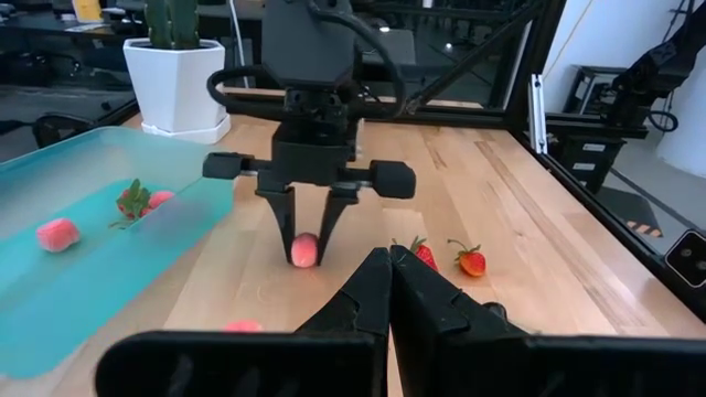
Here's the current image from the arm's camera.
measured depth of the point at (188, 265) = 13 in.
dist the point at (310, 291) to the point at (384, 221) = 6 in.
farther target (the point at (106, 63), the point at (384, 221)) = The point at (106, 63).
est. distance the point at (637, 207) to the point at (327, 233) = 106 in.
range offset the point at (597, 205) behind the point at (310, 291) = 6 in.
d(the point at (106, 63), the point at (188, 265)) = 146 in.
